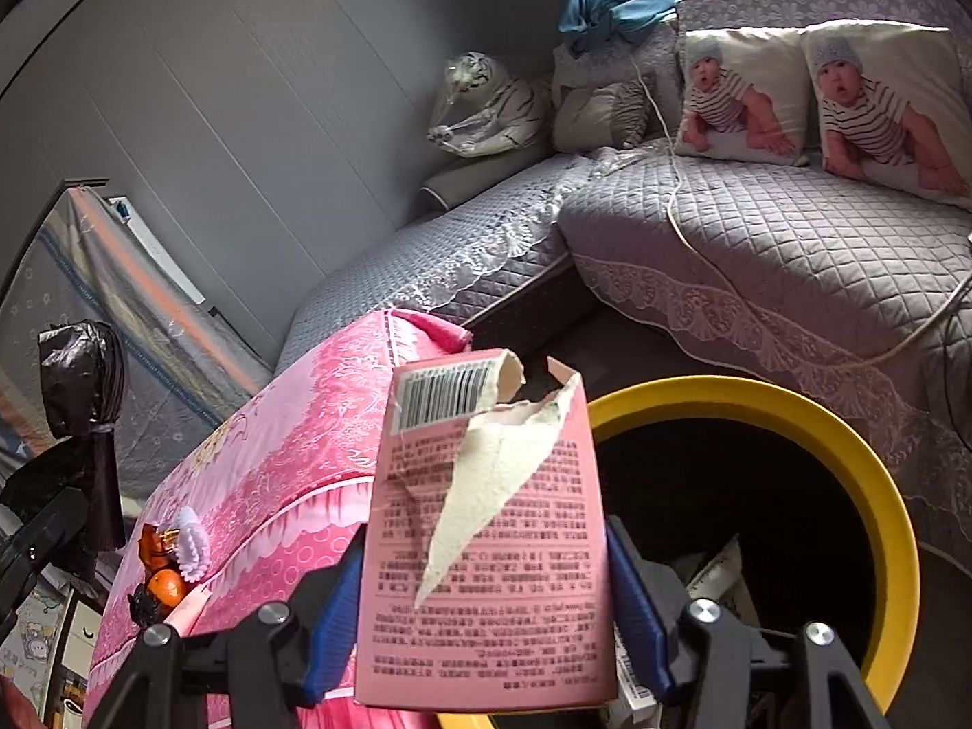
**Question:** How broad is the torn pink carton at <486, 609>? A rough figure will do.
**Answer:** approx. 6 cm

